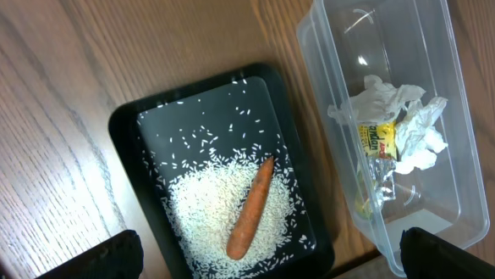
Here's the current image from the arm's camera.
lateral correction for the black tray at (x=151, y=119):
left
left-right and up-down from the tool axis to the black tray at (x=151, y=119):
left by 0.136 m and down by 0.040 m
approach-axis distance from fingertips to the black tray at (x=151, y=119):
0.227 m
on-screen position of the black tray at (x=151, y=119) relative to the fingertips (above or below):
above
